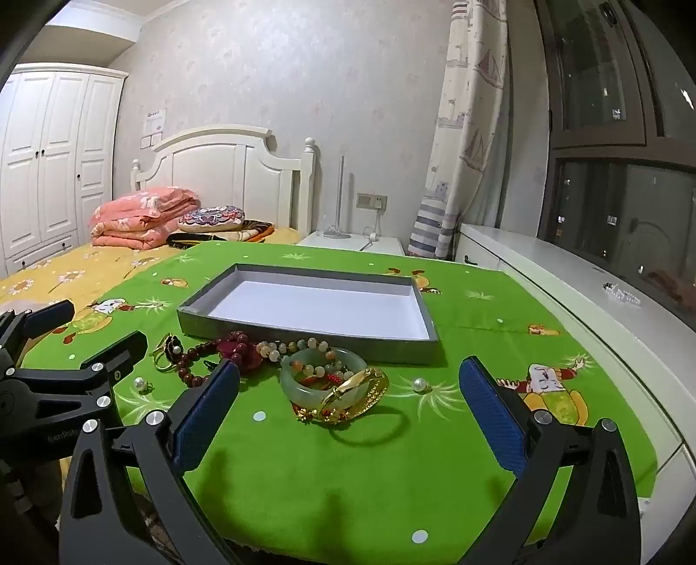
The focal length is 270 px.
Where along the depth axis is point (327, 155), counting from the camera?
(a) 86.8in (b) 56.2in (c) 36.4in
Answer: (b) 56.2in
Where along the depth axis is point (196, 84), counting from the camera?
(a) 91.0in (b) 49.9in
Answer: (b) 49.9in
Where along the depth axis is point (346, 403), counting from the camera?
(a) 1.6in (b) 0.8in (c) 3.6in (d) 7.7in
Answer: (d) 7.7in
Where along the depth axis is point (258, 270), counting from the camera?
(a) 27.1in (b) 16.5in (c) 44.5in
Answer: (b) 16.5in
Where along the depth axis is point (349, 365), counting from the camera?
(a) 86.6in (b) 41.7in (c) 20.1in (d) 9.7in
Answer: (d) 9.7in
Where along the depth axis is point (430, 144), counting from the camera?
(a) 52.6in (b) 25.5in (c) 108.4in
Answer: (a) 52.6in
